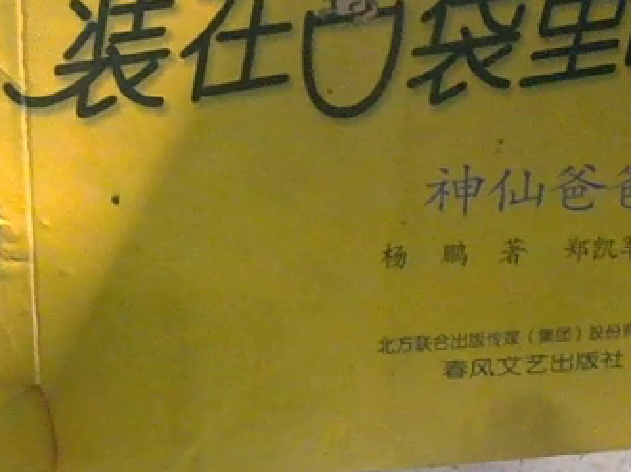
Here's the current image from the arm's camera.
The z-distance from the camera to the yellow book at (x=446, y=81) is 9.4 cm.
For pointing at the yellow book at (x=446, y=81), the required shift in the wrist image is up.
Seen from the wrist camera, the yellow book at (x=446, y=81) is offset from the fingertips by 1.3 cm right.
